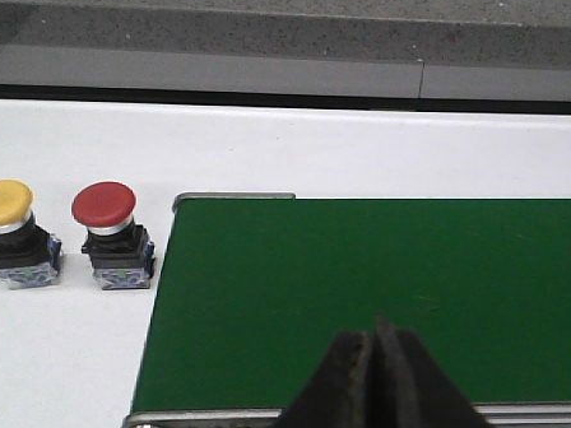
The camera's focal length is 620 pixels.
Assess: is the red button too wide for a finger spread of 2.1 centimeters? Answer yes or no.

yes

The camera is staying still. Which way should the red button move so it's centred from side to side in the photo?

right

